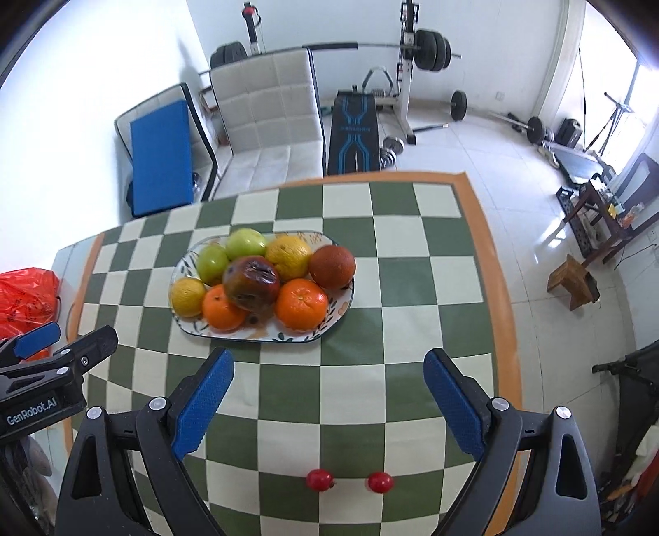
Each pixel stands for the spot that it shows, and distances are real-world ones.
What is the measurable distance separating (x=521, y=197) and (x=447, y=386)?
6.063ft

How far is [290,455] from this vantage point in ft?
0.860

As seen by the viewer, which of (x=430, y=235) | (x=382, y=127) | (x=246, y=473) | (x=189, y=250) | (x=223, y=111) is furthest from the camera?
(x=382, y=127)

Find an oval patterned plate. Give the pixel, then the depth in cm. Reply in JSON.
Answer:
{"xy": [337, 303], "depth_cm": 32.3}

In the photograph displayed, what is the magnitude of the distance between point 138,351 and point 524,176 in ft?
7.472

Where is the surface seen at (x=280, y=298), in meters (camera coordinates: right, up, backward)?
(-0.055, -0.022, -0.290)

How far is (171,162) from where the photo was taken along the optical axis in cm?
77.8

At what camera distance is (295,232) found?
36.3cm

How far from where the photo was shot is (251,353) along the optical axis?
1.058 feet

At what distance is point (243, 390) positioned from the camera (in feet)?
0.990

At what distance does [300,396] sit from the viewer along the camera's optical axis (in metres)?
0.295

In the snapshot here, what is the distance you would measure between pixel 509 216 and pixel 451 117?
1154 mm

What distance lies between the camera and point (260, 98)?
775 mm

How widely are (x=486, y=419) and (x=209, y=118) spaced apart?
7.130 feet

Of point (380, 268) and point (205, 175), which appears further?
point (205, 175)

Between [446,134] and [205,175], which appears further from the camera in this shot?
[446,134]

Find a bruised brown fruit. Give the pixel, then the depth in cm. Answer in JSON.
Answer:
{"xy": [251, 283], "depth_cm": 26.1}

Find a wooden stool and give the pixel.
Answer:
(573, 285)

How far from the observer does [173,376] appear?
31.3 cm

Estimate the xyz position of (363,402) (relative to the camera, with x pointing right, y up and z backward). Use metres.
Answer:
(0.044, -0.151, -0.285)
